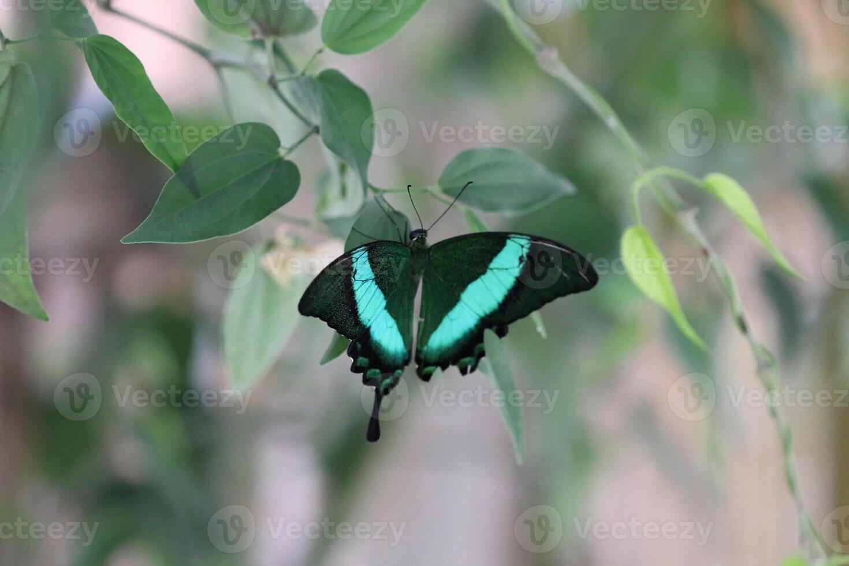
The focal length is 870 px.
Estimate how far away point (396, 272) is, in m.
0.269
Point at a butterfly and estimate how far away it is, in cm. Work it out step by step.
Location: (446, 297)
Endpoints: (303, 315), (586, 261)
Size in the image = sqrt((586 - 303)**2 + (315 - 261)**2) = 288 px
Physical size ~ 8.8 cm
Depth = focal length * physical size / size in the image = 870 * 8.8 / 288 = 26.6 cm
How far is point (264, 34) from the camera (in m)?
0.284
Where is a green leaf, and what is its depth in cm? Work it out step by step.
Location: (222, 188)
Endpoints: (125, 242), (279, 148)
Size in the image = sqrt((279 - 125)**2 + (242 - 148)**2) = 180 px
Physical size ~ 5.0 cm
Depth = focal length * physical size / size in the image = 870 * 5.0 / 180 = 24.2 cm
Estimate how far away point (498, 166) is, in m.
0.288
